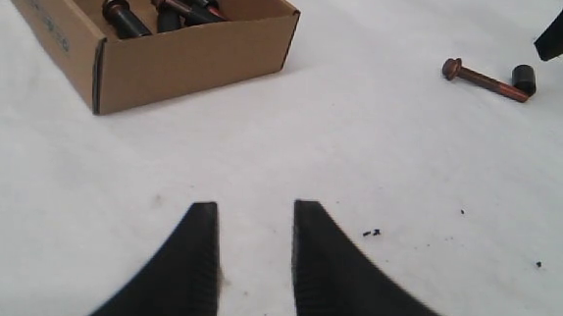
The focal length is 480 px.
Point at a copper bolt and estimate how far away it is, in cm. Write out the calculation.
Location: (452, 69)
Edges: (444, 66), (519, 89)
Apparent size = √((519 - 444)² + (89 - 66)²) = 78 px
Physical size ≈ 6.4 cm
Distance = focal length · physical size / apparent size = 480 · 6.4 / 78 = 39.4 cm
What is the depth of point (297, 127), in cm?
31.5
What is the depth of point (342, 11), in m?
0.486
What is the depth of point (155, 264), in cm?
8.6
